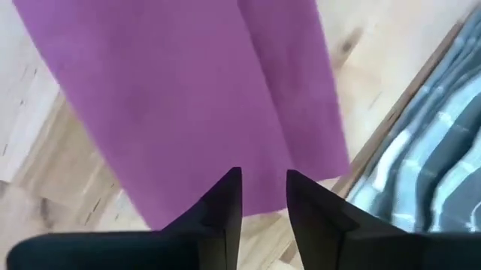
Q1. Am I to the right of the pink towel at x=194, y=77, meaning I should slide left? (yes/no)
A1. yes

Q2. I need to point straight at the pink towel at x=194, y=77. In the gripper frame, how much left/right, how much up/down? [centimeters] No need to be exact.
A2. left: 4 cm and up: 4 cm

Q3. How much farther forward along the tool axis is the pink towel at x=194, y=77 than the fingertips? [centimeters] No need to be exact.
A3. approximately 4 cm

